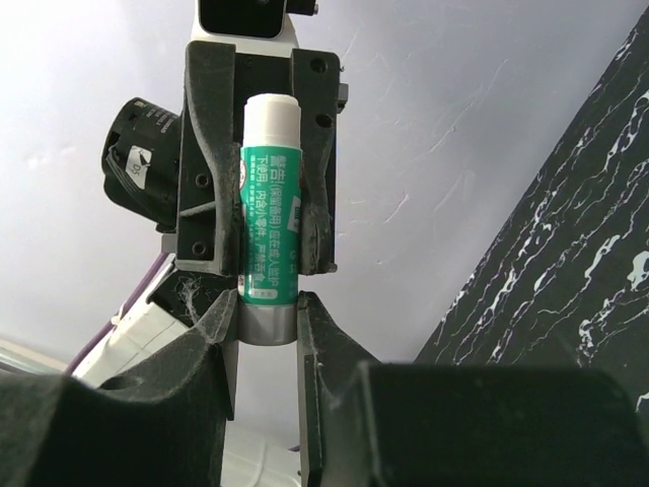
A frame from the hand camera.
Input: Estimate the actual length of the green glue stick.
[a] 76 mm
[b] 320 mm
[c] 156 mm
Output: a
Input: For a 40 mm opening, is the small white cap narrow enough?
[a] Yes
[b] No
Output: a
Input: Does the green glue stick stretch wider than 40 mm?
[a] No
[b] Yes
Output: a
